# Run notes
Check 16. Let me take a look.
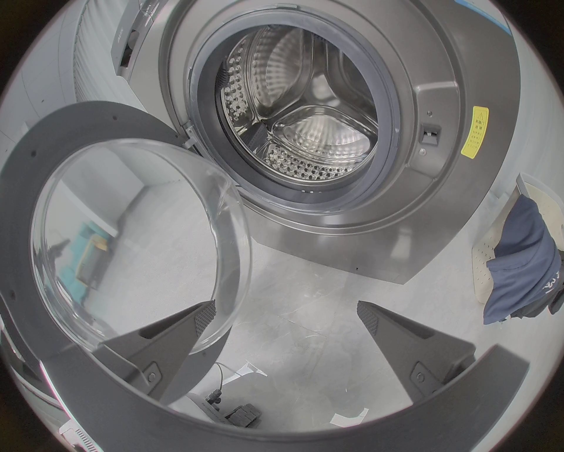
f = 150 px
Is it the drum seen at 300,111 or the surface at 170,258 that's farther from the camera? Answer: surface at 170,258
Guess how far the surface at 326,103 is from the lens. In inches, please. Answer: 13.5
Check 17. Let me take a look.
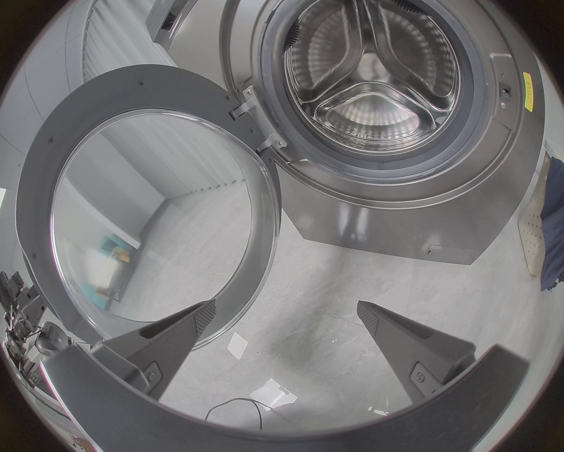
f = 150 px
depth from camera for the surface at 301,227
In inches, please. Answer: 21.4
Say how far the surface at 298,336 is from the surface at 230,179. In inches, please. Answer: 55.4
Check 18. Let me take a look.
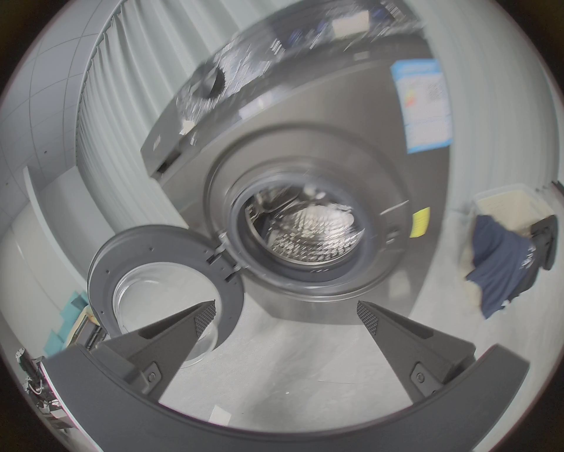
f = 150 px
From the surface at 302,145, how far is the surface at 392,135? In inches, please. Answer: 4.8
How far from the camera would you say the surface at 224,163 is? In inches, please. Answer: 10.0
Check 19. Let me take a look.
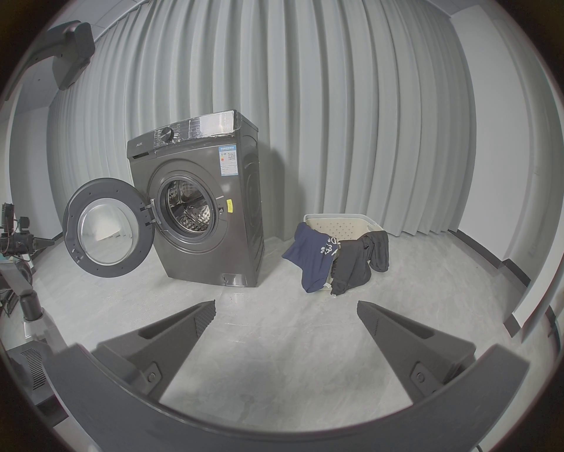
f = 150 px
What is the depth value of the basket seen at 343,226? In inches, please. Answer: 34.4
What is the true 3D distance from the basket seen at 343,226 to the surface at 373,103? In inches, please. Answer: 35.9
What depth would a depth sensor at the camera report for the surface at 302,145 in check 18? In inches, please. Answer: 8.0
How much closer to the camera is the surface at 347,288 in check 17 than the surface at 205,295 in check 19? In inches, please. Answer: 12.1
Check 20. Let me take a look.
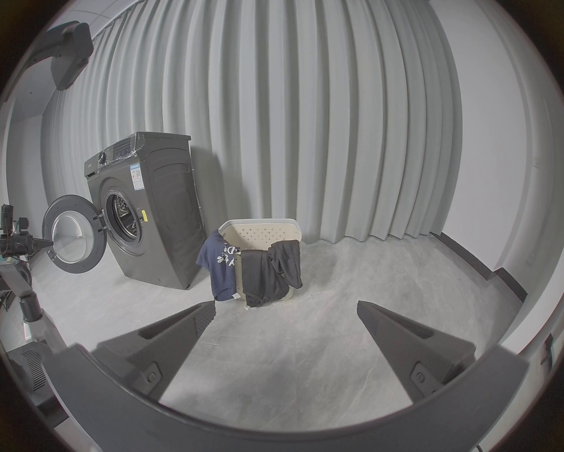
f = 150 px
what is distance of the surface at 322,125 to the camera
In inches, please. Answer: 33.9
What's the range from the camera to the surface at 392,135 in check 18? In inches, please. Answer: 6.0
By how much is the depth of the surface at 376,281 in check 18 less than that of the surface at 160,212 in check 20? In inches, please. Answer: 10.7
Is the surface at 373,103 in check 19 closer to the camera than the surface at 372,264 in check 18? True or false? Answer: false
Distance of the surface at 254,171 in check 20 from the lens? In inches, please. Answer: 38.5
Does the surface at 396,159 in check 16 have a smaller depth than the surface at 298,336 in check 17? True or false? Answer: true
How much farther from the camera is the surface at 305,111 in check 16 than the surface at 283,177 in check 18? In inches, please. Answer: 6.1
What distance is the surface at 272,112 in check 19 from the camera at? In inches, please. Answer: 35.7
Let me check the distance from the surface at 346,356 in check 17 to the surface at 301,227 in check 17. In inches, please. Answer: 16.8
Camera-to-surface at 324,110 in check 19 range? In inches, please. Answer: 33.6
